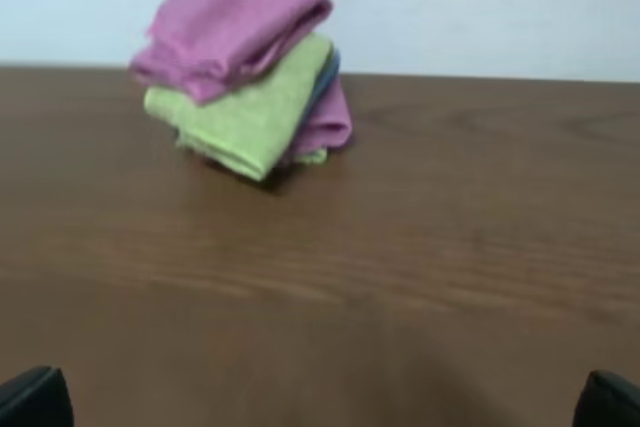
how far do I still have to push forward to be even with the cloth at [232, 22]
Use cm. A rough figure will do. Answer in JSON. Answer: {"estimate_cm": 40}
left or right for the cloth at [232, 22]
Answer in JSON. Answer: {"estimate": "left"}
